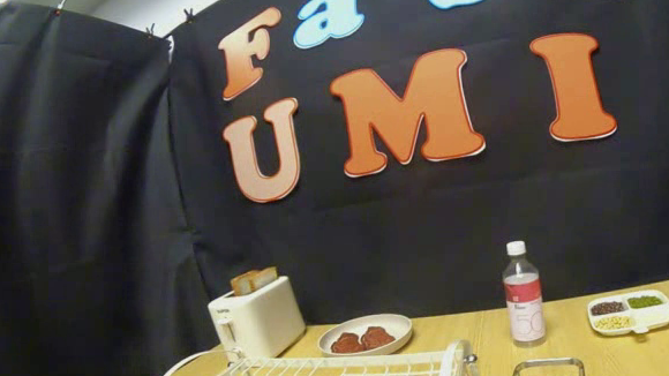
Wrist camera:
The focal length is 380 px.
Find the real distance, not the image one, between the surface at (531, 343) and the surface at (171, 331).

110.0 cm

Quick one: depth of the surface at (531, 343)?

47.5 cm

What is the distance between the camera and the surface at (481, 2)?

75.9 cm

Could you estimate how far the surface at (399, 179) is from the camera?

87.1 cm

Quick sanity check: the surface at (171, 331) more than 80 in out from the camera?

no

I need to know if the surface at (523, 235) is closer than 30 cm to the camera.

no

